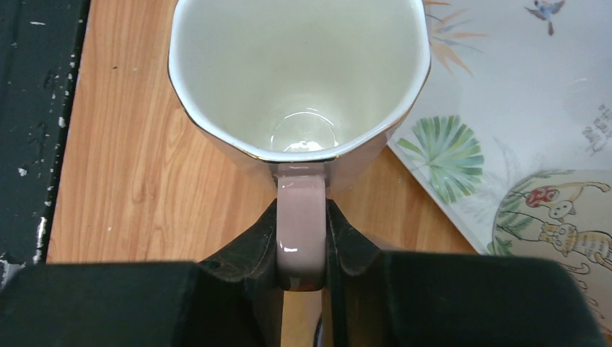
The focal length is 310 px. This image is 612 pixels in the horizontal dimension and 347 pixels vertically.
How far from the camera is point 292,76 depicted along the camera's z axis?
0.162 metres

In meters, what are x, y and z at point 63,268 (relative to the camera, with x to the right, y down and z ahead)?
(-0.027, 0.011, 0.035)

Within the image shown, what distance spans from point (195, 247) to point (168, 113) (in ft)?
0.333

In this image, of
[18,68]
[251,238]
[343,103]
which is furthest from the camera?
[18,68]

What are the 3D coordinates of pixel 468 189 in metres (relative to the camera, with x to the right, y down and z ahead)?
(0.131, 0.014, 0.244)

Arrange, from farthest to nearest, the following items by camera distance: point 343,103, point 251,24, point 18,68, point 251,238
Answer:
point 18,68, point 343,103, point 251,24, point 251,238

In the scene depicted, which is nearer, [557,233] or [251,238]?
[251,238]

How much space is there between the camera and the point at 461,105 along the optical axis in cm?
24.3

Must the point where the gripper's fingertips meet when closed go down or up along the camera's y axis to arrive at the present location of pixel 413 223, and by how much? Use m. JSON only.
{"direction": "down", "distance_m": 0.023}

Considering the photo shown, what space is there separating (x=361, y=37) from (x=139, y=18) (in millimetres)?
186

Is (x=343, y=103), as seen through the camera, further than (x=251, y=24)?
Yes

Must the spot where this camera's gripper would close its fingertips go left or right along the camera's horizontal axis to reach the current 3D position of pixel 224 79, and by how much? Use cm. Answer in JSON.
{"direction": "left", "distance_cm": 2.5}

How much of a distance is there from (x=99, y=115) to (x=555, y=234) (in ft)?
1.041

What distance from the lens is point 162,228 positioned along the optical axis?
22.8 cm

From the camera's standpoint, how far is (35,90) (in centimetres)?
21.9

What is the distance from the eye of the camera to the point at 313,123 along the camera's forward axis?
0.192m

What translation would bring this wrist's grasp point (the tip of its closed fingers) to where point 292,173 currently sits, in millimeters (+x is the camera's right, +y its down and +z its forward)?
(2, -17, -44)

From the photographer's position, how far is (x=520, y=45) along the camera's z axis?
0.247 m

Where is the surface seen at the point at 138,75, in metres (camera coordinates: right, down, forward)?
(-0.121, -0.071, 0.227)

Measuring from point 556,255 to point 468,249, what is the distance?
6.6cm

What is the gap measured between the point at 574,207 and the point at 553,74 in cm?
12.6

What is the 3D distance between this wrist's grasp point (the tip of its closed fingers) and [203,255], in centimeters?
11.6

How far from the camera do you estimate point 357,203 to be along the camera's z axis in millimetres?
242

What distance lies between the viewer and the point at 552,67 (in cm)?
24.9

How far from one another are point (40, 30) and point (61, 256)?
162 mm

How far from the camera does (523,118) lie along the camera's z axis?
247 mm

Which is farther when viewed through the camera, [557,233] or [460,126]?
[460,126]
